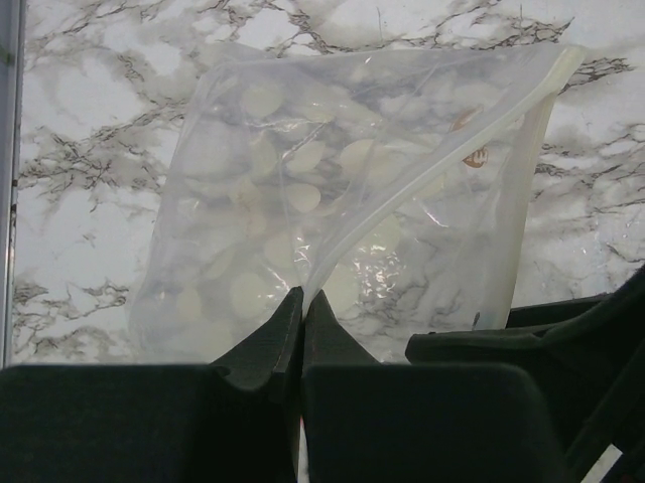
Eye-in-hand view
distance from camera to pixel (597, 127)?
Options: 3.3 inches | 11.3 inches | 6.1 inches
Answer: 11.3 inches
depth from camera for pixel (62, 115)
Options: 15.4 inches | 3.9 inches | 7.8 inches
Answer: 15.4 inches
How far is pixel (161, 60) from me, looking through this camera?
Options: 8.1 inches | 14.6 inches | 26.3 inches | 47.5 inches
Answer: 14.6 inches
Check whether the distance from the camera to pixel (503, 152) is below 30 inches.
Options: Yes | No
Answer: Yes
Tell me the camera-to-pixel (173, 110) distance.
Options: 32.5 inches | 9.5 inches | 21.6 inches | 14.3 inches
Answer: 14.3 inches
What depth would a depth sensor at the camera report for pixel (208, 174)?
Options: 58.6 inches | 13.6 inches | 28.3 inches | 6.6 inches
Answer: 13.6 inches
